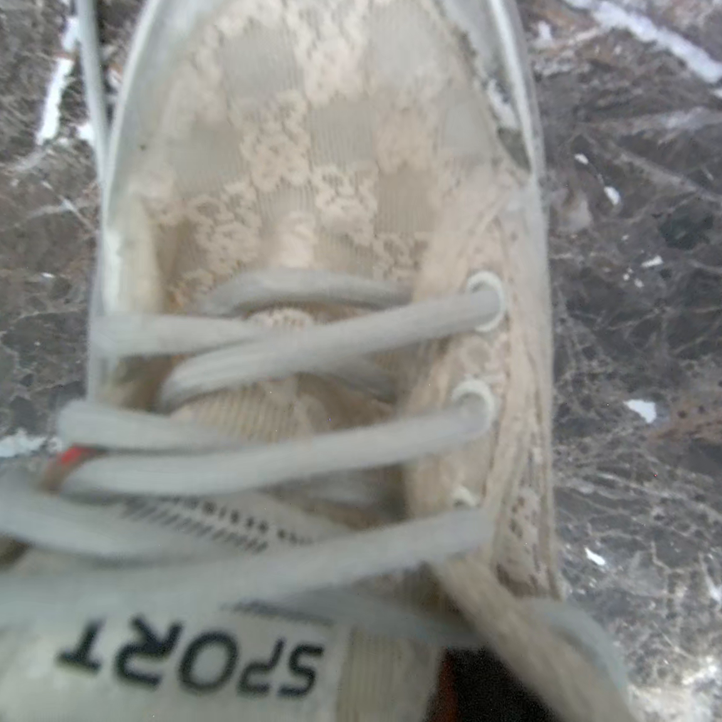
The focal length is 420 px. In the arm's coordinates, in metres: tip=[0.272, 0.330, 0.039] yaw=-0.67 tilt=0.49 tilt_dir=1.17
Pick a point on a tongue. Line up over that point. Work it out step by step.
Tongue: pixel (184, 660)
Spot straight below the gripper: (367, 541)
Error right in the picture ~ -0.011 m
Error up in the picture ~ 0.019 m, ignoring height (the point only appears below the landing spot because of the viewpoint)
Picture right, in the arm's axes = (cos(yaw), sin(yaw)) = (cos(-0.67), sin(-0.67)) = (0.784, -0.621)
Picture up, in the arm's axes = (-sin(yaw), cos(yaw)) = (0.621, 0.784)
Move = error right * picture right + error up * picture up = -0.011 * (0.784, -0.621) + 0.019 * (0.621, 0.784) = (0.003, 0.022) m
Goal = tip + move = (0.272, 0.330) + (0.003, 0.022) = (0.275, 0.352) m
Length of the move = sqrt(0.003**2 + 0.022**2) = 0.022 m
Lined up to begin with (within 0.02 m)? 0.022 >= 0.02, so no
